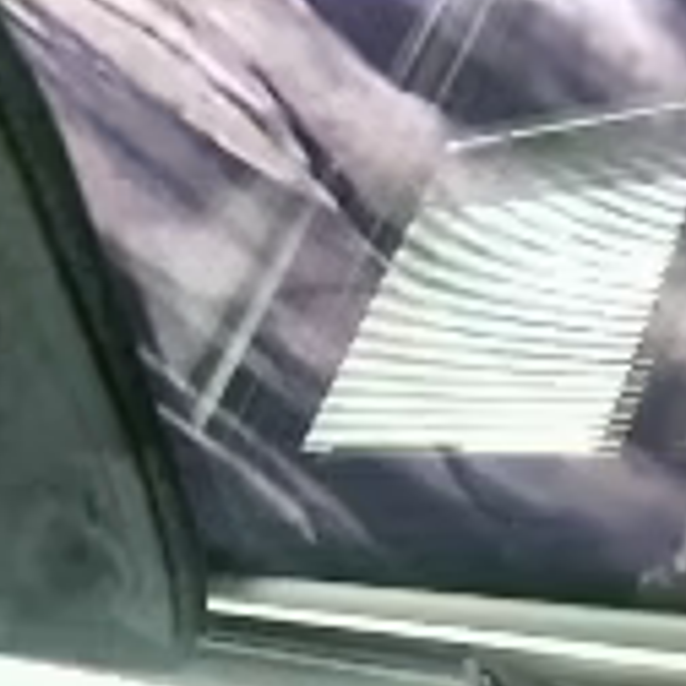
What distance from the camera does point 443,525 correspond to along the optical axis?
18.9cm

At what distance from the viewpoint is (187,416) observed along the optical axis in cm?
19.2

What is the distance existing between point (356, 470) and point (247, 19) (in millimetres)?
77

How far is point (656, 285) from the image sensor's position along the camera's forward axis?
0.451 ft

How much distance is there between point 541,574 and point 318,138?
0.082 meters

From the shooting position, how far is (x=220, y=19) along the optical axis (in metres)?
0.131

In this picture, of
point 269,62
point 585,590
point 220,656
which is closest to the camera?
point 269,62

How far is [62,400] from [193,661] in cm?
9.3

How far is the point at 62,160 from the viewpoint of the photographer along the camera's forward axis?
155mm

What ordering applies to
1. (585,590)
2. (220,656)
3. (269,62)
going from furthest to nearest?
1. (220,656)
2. (585,590)
3. (269,62)

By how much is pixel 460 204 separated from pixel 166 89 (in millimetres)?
34

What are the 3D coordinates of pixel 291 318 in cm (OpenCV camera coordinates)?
(-0.7, -0.3, 16.4)

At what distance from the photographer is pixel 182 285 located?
0.548ft

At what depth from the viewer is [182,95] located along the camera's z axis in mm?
140

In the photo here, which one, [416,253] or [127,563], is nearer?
[416,253]

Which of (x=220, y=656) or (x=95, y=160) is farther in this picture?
(x=220, y=656)

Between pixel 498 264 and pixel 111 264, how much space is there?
2.13 inches

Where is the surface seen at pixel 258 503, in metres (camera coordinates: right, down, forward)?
(-0.014, 0.026, 0.205)

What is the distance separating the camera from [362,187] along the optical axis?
142 millimetres

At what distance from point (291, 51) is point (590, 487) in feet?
0.235

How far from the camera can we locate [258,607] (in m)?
0.234

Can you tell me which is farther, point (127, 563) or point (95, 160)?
point (127, 563)

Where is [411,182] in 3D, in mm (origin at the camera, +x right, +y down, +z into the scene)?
(7, -17, 139)
